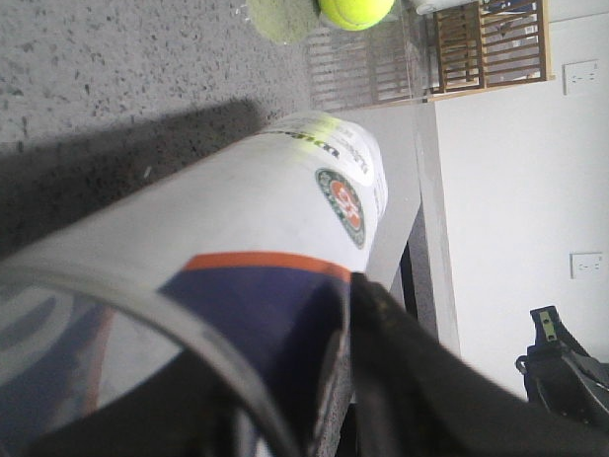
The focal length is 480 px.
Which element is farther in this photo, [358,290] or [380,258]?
[380,258]

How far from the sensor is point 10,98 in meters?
0.13

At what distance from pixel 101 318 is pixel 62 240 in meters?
0.04

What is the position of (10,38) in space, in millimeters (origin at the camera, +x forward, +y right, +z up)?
(129, -79, 51)

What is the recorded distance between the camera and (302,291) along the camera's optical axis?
4.39 inches

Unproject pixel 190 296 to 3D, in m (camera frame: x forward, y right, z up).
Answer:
(0.091, -0.021, -0.013)

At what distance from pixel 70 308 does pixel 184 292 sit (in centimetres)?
5.3

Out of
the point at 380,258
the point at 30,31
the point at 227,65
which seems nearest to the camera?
the point at 30,31

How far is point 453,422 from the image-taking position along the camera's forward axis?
0.212 feet

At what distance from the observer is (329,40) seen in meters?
0.42

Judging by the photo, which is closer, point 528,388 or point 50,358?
point 50,358

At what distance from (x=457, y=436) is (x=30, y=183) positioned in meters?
0.12

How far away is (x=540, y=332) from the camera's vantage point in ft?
1.28

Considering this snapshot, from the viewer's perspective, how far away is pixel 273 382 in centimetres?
8.9

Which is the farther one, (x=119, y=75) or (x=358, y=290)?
(x=119, y=75)

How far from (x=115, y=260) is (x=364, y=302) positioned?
0.05 meters

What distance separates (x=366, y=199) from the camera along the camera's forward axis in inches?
7.02

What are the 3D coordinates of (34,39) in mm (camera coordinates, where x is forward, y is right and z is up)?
(136, -76, 53)

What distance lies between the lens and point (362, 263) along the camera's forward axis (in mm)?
155

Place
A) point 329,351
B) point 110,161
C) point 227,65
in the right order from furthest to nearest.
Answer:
point 227,65
point 110,161
point 329,351

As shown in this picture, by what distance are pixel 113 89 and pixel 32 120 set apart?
0.04 metres

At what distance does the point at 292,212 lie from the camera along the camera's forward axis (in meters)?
0.13
